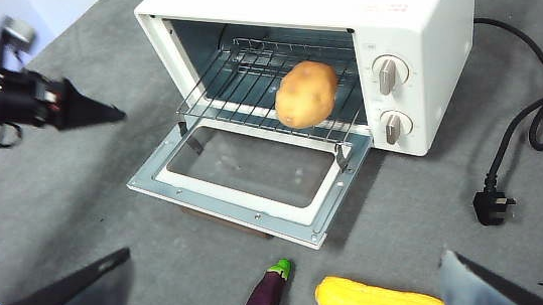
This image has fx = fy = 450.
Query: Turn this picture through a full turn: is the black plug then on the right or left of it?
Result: Right
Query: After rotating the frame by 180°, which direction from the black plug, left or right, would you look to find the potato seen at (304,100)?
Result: Right
